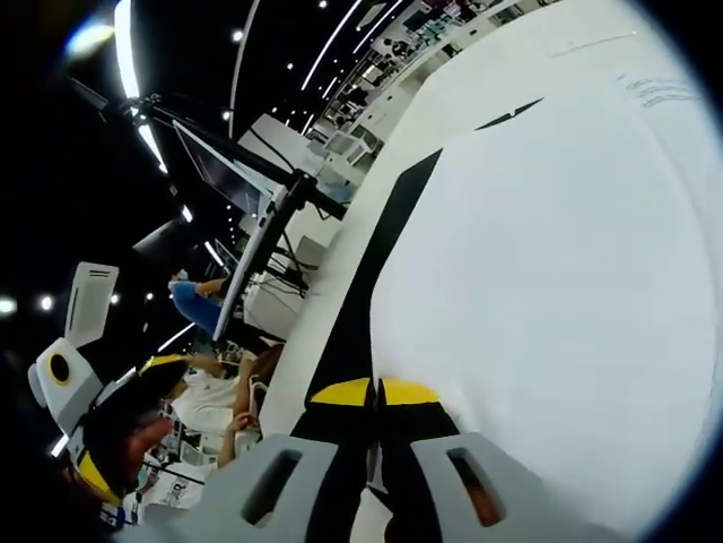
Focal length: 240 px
> Find out if the point at (376, 74) is farther than 7.7 metres from the camera
No.
> How far does the black cover near (362, 306) lie from the point of view of this shot, in m?
It's about 0.225 metres away.
> How much distance separates the camera from the point at (537, 276), in m?
0.090 metres, roughly.
> what depth is the point at (322, 350) at
In m, please.
Close to 0.251 metres.
> Depth estimate for the point at (472, 210), please. In m, please.
Close to 0.153 metres.
> From the camera, how far is the point at (565, 214), in m?
Approximately 0.086 metres.
> How far do you reckon the point at (537, 276) is from the black cover near (362, 306), in m?
~0.162 metres
> Out of the point at (470, 98) and the point at (536, 324), which is closer in?
That's the point at (536, 324).
